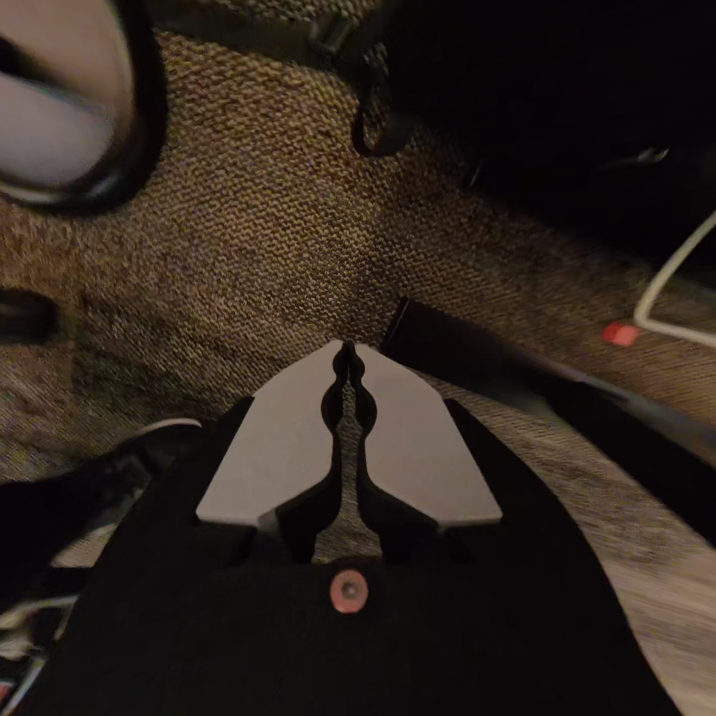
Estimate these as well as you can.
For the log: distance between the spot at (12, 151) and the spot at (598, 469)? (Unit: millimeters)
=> 804 mm
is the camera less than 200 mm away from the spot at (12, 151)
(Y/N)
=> N
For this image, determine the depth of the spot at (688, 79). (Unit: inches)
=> 7.1 in
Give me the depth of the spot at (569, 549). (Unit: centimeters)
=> 6.0 cm
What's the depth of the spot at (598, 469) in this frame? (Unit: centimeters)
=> 48.8 cm
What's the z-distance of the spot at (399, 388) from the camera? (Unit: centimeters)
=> 10.1 cm
